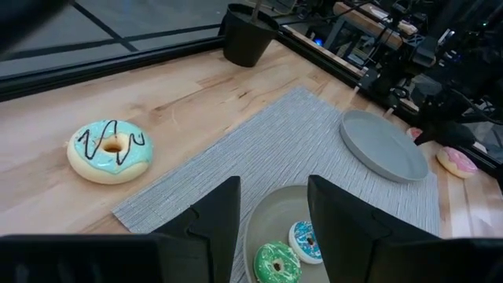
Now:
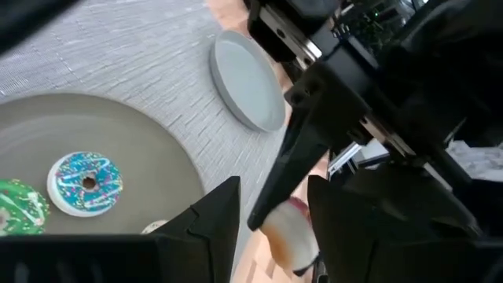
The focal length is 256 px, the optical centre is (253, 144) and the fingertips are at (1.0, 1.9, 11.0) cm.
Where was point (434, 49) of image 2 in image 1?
out of view
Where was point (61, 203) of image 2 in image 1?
[303, 254]
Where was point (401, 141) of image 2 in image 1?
out of view
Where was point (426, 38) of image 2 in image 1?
out of view
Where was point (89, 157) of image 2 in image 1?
[306, 223]
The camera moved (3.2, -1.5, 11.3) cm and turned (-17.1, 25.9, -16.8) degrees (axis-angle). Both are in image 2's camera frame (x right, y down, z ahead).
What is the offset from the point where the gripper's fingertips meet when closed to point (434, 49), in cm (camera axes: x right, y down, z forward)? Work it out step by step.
Same point in image 1: out of view, so can't triangulate
Depth ≈ 10.6 cm
Right of the camera = (x - centre x) * depth / focal length = (434 - 253) * 10.6 / 256 = 7.5 cm
Down from the camera = (y - centre y) * depth / focal length = (49 - 144) * 10.6 / 256 = -3.9 cm
Offset = (right, down, depth) - fingertips = (7.5, -3.9, 10.6) - (1.0, 1.9, 11.0) = (6.5, -5.8, -0.4) cm
Would the fingertips close on that exact spot? no
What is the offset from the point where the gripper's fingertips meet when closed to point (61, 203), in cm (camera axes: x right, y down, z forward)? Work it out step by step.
Same point in image 1: (303, 254)
Lens distortion: small
Without the rotation = (303, 254) rotated by (17.1, -25.9, 16.8) degrees = (165, 166)
Shift in x = 165 - 61 = 104 px
Pixels from centre = 165 - 253 = -88 px
Depth = (focal length * move right - pixels from centre * move ahead) / shift = (256 * 3.2 - (-88) * 11.3) / 104 = (819.2 - (-994.4)) / 104 = 1813.6 / 104 = 17.4 cm
Right of the camera ≈ -13.3 cm
Down from the camera ≈ 4.1 cm
Offset = (right, down, depth) - fingertips = (-13.3, 4.1, 17.4) - (1.0, 1.9, 11.0) = (-14.3, 2.2, 6.4) cm
Would the fingertips close on that exact spot? no
